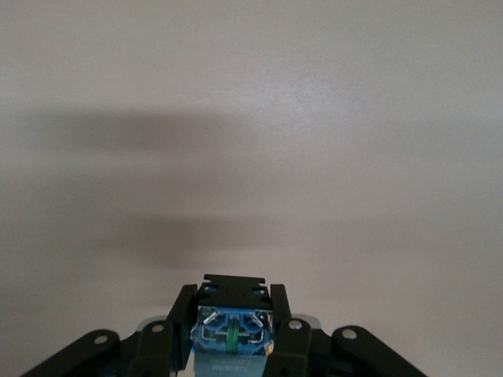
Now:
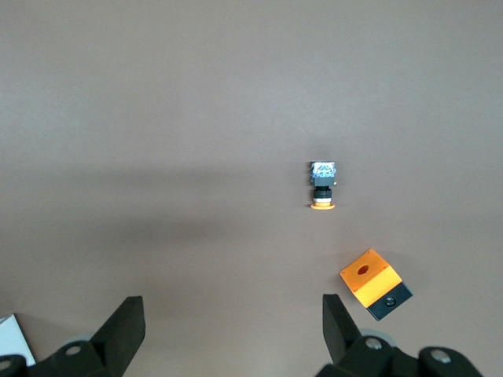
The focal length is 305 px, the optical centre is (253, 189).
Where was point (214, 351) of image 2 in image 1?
out of view
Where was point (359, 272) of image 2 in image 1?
out of view
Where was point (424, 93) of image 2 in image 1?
[485, 162]
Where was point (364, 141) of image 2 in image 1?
[378, 240]
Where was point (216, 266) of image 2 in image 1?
out of view
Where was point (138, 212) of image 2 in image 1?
out of view
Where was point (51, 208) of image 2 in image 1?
out of view
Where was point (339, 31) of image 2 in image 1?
[348, 46]
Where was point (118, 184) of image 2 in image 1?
out of view
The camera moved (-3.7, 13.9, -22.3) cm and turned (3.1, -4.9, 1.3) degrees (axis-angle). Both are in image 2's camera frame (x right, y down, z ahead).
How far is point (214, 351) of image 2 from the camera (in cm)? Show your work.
In image 1: out of view, so can't triangulate
Estimated depth: about 56.4 cm
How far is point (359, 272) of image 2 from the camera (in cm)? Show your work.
In image 1: out of view, so can't triangulate
Estimated depth: about 50.0 cm
